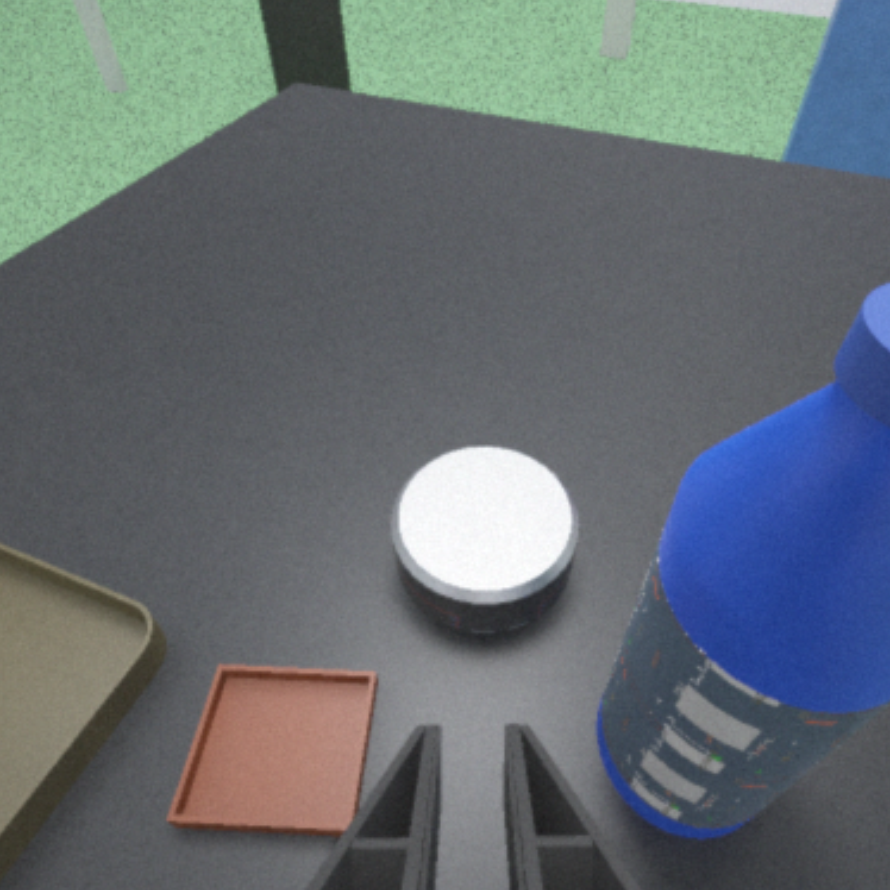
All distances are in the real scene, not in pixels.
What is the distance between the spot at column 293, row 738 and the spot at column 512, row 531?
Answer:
12 cm
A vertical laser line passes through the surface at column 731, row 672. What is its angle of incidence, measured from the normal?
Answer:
90°
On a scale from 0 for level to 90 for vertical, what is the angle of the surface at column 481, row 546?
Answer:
0°
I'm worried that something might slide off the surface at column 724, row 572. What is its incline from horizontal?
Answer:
63°
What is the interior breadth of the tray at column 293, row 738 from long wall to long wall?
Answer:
5 cm
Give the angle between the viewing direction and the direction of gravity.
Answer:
41°
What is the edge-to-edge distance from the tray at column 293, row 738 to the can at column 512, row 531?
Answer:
3 cm
